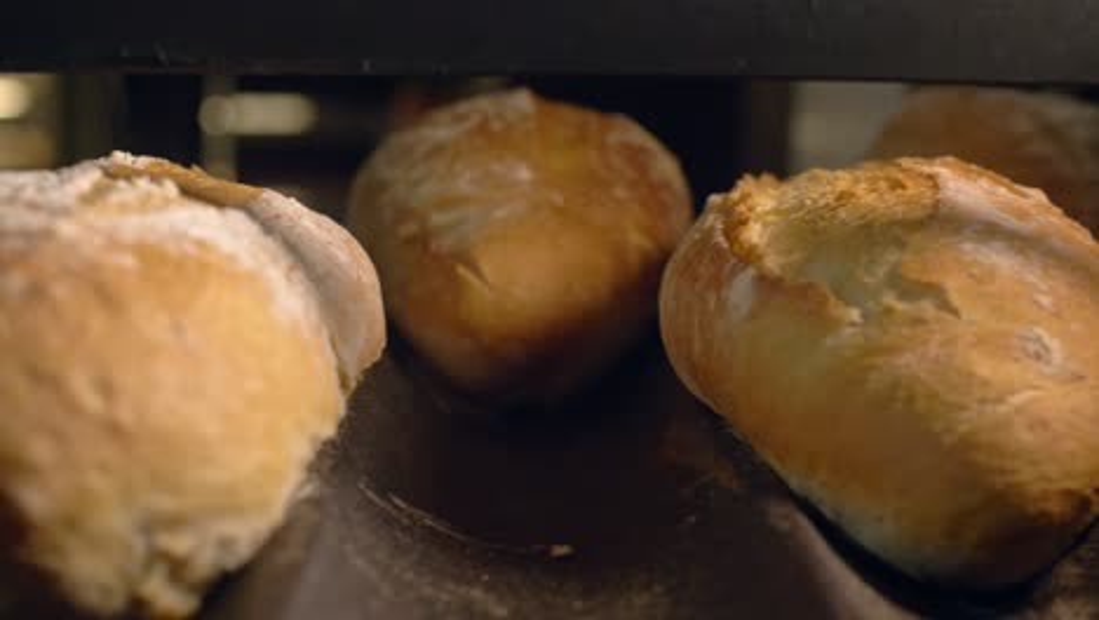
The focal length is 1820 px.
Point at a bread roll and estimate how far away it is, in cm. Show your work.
Pixel: (520, 238)
Edge pixels: (365, 243), (686, 226)
Span in the image = sqrt((686 - 365)^2 + (243 - 226)^2) = 321 px
Actual span: about 10.0 cm
Distance from the camera = focal length * actual span / span in the image = 1820 * 10.0 / 321 = 56.7 cm
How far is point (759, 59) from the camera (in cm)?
48.7
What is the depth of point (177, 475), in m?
0.387
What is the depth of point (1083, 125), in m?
0.612
